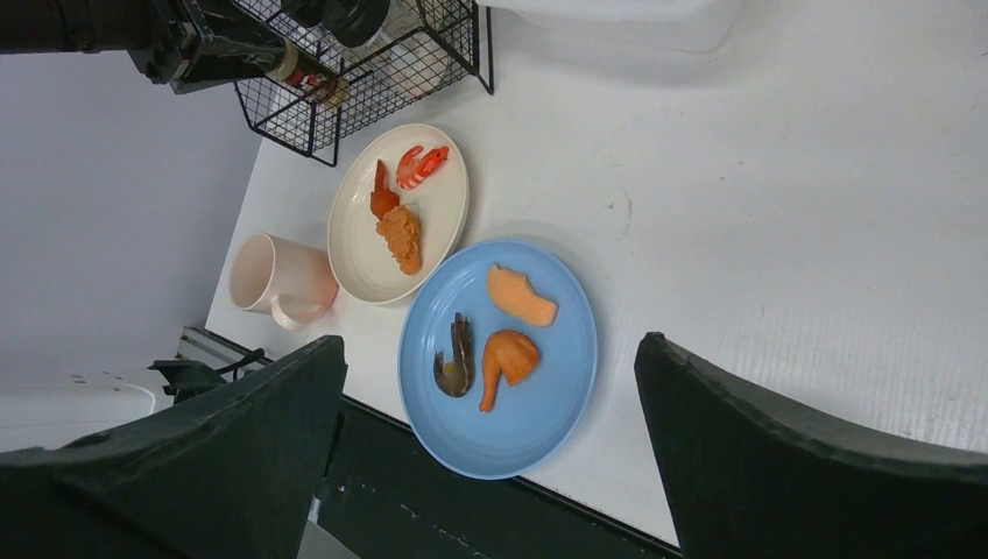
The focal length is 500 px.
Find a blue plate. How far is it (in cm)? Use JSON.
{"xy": [488, 445], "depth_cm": 42.5}
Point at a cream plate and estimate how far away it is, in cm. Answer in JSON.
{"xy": [372, 278], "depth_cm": 55.0}
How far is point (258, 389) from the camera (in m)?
0.10
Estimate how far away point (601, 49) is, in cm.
45.6
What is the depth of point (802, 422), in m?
0.08
